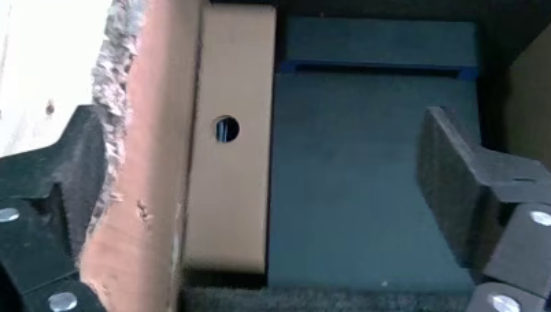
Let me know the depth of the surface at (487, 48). ~500 mm
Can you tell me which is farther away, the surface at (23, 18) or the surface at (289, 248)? the surface at (23, 18)
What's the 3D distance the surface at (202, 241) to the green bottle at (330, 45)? This image doesn't seem to have a green bottle in it.
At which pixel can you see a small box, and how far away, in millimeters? (233, 141), 423 mm
